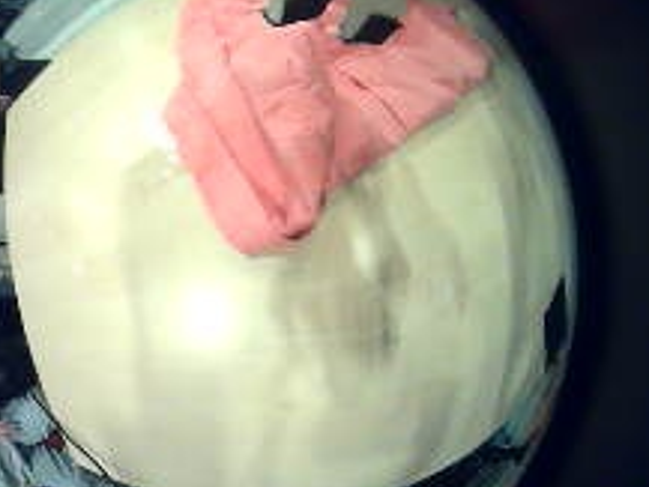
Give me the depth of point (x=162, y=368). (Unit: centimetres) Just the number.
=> 15.9
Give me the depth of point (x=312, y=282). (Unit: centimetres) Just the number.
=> 19.1
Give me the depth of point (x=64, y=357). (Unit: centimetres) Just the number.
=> 12.3
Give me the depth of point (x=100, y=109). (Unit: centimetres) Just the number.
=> 15.2
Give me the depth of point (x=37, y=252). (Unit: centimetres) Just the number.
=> 11.9
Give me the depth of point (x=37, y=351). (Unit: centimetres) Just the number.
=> 10.7
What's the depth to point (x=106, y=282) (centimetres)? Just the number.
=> 14.7
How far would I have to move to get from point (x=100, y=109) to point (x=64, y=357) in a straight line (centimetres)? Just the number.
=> 34.4
